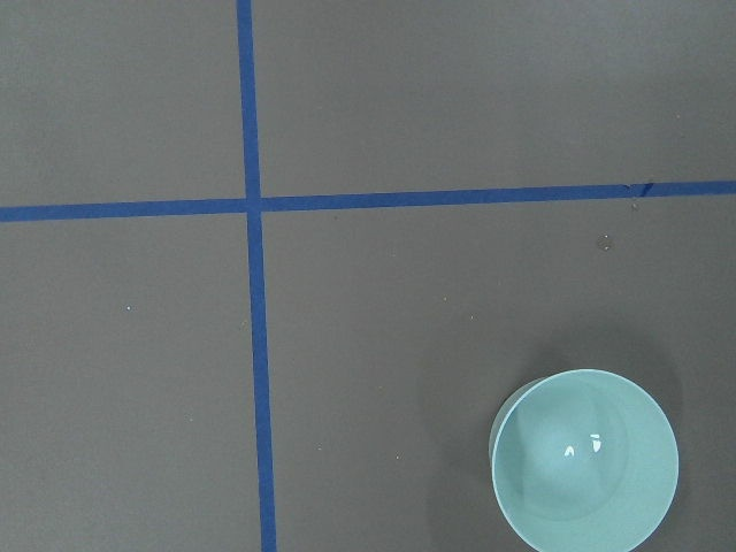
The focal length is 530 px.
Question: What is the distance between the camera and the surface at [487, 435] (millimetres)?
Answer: 371

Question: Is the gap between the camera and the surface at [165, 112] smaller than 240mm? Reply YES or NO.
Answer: NO.

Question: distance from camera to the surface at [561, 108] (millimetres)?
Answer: 375

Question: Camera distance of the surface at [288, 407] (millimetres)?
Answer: 363

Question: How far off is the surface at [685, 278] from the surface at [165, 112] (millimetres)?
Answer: 380

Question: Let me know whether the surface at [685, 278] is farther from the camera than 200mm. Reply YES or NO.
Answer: YES.

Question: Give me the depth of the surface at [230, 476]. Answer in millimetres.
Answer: 361

